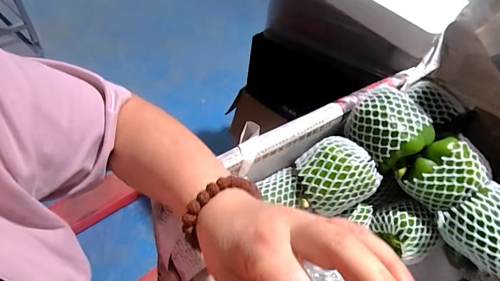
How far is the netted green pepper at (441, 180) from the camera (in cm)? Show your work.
Endpoints: (416, 200), (481, 155)
True span ≈ 11.4 cm
Apparent span = sqrt((481 - 416)^2 + (200 - 155)^2) = 79 px
Focal length ≈ 310 px
Distance from the camera = focal length * true span / apparent span = 310 * 11.4 / 79 = 44.7 cm
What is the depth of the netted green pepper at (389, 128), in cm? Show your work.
Endpoints: (372, 90), (428, 144)
True span ≈ 11.6 cm
Apparent span = sqrt((428 - 372)^2 + (144 - 90)^2) = 78 px
Distance from the camera = focal length * true span / apparent span = 310 * 11.6 / 78 = 46.1 cm
